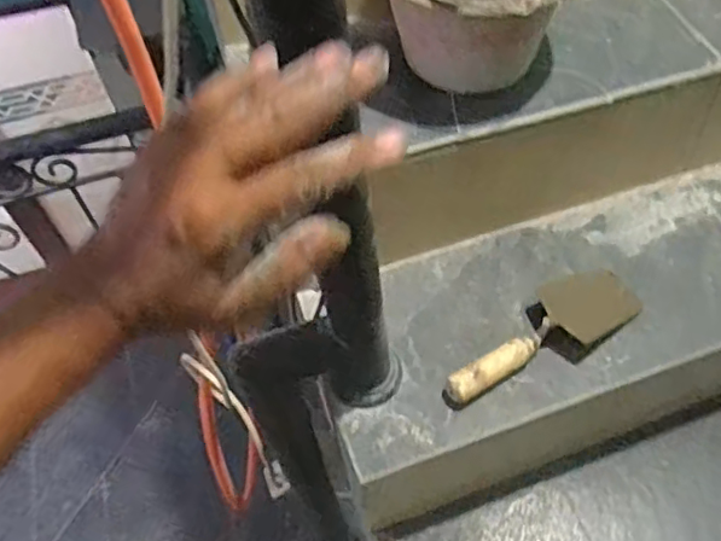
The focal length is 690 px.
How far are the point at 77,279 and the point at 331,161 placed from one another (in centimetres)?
14.0

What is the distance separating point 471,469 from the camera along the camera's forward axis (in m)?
0.961

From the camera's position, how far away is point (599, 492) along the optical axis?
3.228 ft

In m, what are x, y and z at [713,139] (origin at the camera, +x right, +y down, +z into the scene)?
(0.552, -0.205, 1.029)

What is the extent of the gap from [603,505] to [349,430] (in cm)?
41.5

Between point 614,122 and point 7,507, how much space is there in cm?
213.7

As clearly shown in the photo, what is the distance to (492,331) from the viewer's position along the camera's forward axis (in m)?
0.881

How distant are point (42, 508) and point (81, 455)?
0.602 ft

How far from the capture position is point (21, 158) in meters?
1.750

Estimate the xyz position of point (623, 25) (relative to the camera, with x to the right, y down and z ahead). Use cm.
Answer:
(36.8, -34.2, 92.2)

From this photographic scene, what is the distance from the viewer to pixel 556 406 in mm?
833

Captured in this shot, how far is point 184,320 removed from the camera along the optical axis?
13.97 inches

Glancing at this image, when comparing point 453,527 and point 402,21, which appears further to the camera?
point 453,527

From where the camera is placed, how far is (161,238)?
31.8 cm

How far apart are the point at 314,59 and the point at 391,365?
1.915ft

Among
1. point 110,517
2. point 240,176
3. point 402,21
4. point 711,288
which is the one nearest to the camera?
point 240,176

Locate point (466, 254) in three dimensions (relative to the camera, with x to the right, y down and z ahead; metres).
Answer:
(0.151, -0.023, 0.965)

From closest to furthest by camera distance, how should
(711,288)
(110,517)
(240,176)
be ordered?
1. (240,176)
2. (711,288)
3. (110,517)

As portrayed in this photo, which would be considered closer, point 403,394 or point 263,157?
point 263,157

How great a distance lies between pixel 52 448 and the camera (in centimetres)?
231.7

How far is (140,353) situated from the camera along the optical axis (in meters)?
2.457

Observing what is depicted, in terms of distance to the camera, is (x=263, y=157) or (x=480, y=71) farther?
(x=480, y=71)

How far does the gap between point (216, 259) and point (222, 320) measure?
0.036 meters
